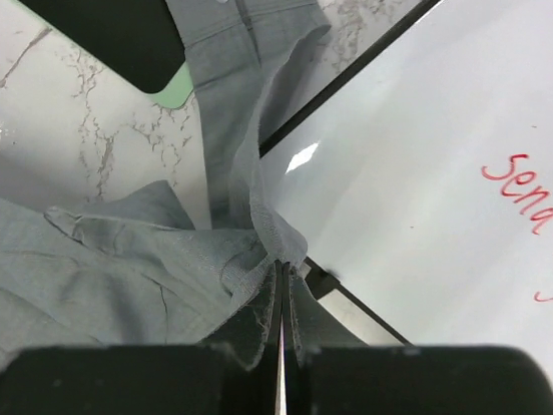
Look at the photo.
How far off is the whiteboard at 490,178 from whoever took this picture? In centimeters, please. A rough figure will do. 25 centimeters
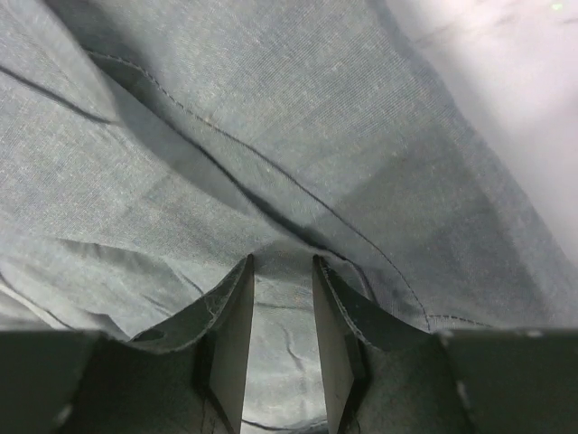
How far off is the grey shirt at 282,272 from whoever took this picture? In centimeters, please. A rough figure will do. 15 centimeters
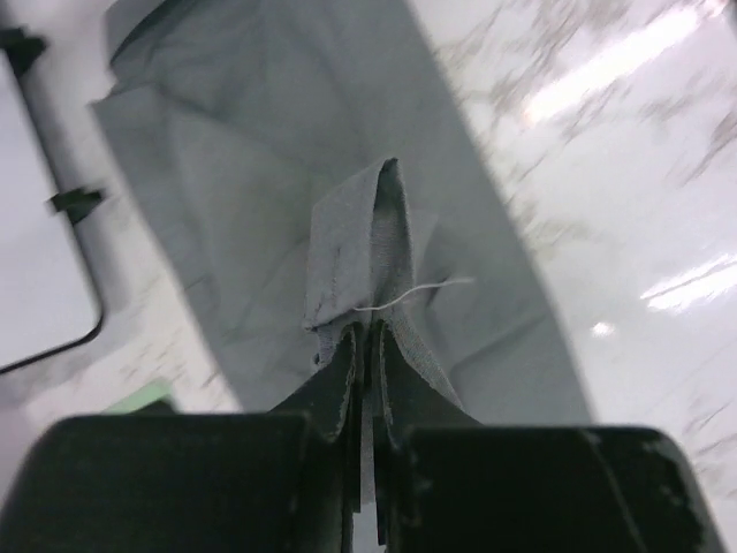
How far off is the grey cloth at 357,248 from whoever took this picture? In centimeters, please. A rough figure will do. 16 centimeters
